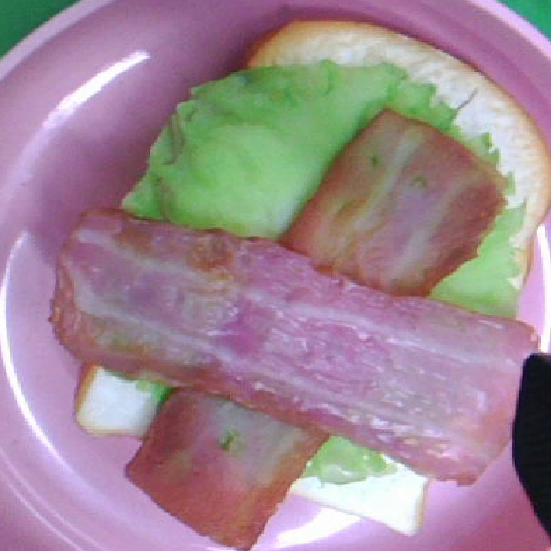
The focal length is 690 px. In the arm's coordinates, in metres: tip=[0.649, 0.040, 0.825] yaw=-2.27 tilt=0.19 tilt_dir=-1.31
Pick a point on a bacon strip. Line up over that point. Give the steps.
Bacon strip: at (211, 311)
Where the gripper would land: (217, 301)
Error right in the image ~ -0.002 m
Error up in the image ~ -0.003 m
Image right, in the arm's axes = (cos(yaw), sin(yaw)) = (cos(-2.27), sin(-2.27)) = (-0.644, -0.765)
Image up, in the arm's axes = (-sin(yaw), cos(yaw)) = (0.765, -0.644)
Move = error right * image right + error up * image up = -0.002 * (-0.644, -0.765) + (-0.003) * (0.765, -0.644) = (-0.001, 0.003) m
Goal = tip + move = (0.649, 0.040) + (-0.001, 0.003) = (0.648, 0.043) m
Length of the move = sqrt((-0.001)**2 + 0.003**2) = 0.003 m
Already lined up (within 0.02 m)? 0.003 < 0.02, so yes
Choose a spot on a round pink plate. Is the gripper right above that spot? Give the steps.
Round pink plate: at (48, 140)
Where the gripper would land: (217, 301)
Error right in the image ~ -0.044 m
Error up in the image ~ 0.039 m
Image right, in the arm's axes = (cos(yaw), sin(yaw)) = (cos(-2.27), sin(-2.27)) = (-0.644, -0.765)
Image up, in the arm's axes = (-sin(yaw), cos(yaw)) = (0.765, -0.644)
Move = error right * image right + error up * image up = -0.044 * (-0.644, -0.765) + 0.039 * (0.765, -0.644) = (0.058, 0.009) m
Goal = tip + move = (0.649, 0.040) + (0.058, 0.009) = (0.707, 0.049) m
Length of the move = sqrt(0.058**2 + 0.009**2) = 0.059 m
Lined up (within 0.02 m)? 0.059 >= 0.02, so no
